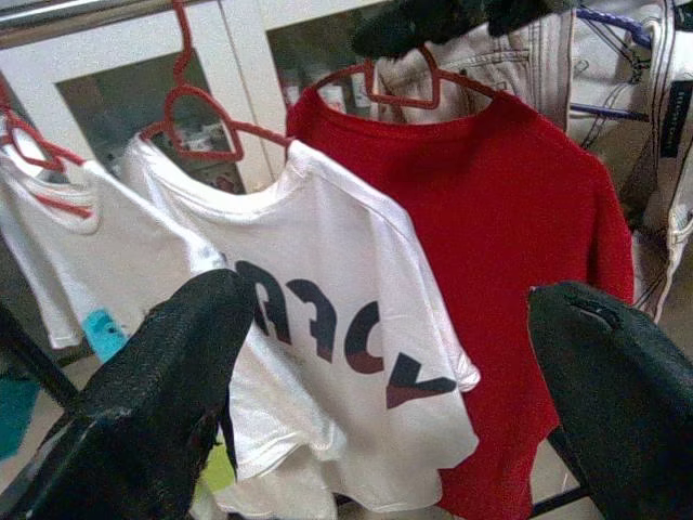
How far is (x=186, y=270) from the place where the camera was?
1.012 ft

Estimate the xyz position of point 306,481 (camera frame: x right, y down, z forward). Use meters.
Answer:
(-0.053, 0.261, 0.518)

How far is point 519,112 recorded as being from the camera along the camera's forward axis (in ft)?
1.103

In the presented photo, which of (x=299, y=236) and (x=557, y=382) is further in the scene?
(x=299, y=236)

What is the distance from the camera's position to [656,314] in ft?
1.326

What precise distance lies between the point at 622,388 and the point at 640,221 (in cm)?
44.5

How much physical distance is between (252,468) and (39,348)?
0.849 feet

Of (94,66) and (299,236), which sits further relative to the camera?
(94,66)

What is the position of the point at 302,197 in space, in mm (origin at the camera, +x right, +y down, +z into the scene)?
(-39, -50, 349)

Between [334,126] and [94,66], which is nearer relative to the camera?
[334,126]

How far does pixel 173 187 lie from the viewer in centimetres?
42.0

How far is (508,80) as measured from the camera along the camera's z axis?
42.5 centimetres

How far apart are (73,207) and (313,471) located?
14.92 inches

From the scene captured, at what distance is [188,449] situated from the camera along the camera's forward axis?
73 millimetres

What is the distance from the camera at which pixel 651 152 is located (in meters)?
0.413

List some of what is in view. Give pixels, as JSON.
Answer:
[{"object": "red hanger", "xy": [401, 92]}]

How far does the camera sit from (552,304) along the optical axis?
0.094 metres

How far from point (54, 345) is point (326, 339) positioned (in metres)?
0.346
